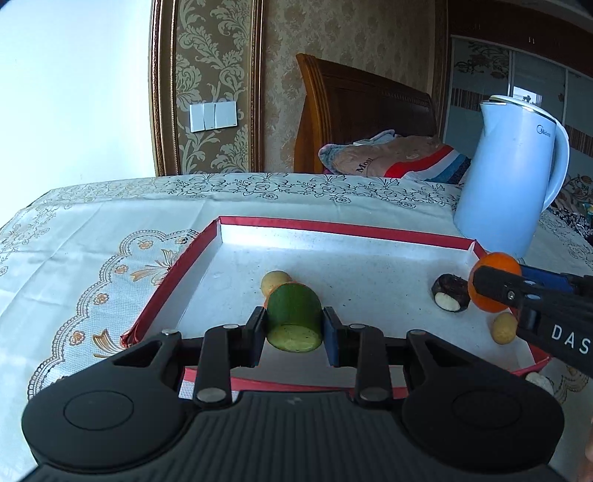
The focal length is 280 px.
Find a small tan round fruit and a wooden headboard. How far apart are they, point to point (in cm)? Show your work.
Small tan round fruit: pixel (270, 278), depth ≈ 23.6 cm
Wooden headboard: pixel (351, 104), depth ≈ 120.2 cm
Difference across the image ≈ 77.6 cm
Depth difference = 120.2 − 23.6 = 96.6 cm
Distance = √(difference across the image² + depth difference²) = √(77.6² + 96.6²) = 123.9 cm
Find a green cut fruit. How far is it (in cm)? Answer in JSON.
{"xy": [293, 327], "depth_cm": 13.6}
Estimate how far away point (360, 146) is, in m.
1.134
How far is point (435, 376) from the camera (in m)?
0.063
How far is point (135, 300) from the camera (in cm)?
23.4
